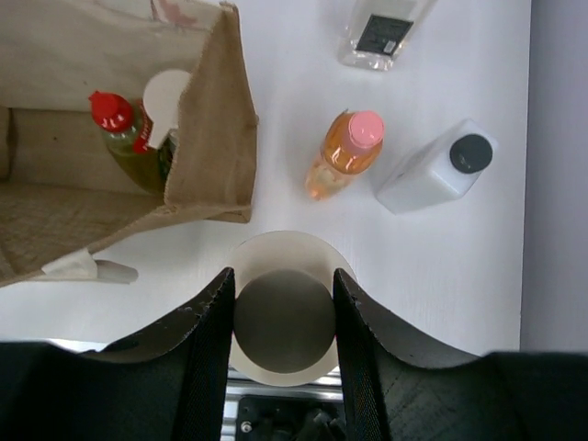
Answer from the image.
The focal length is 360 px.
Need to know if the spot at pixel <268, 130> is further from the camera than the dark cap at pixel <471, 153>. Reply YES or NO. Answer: YES
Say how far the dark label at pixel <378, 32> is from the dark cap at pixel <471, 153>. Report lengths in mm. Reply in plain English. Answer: Looks like 204 mm.
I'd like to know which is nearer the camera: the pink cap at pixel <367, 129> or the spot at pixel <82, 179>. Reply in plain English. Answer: The pink cap at pixel <367, 129> sits closer.
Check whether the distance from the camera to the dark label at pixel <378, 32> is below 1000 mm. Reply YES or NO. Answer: YES
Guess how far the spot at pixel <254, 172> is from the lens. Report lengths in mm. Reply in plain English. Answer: Maybe 477 mm.
